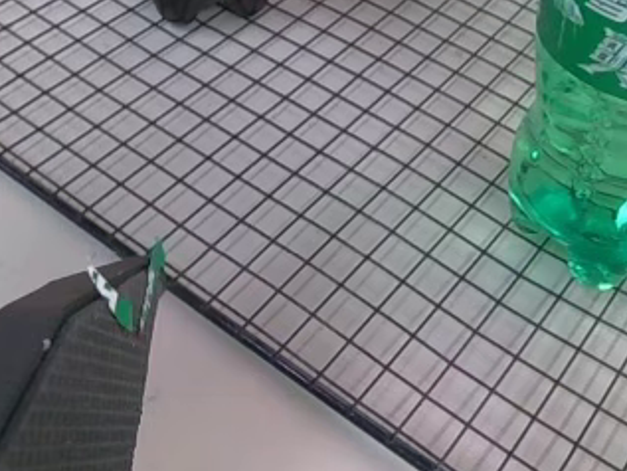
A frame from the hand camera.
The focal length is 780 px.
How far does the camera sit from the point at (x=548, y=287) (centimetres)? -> 23.8 centimetres
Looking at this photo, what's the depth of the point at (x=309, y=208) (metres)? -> 0.255 metres
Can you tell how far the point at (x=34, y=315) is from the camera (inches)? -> 3.1 inches
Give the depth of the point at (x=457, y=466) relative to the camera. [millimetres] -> 203 millimetres
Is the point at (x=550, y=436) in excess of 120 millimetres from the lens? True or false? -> true
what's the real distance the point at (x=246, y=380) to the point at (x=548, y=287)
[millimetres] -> 97 millimetres
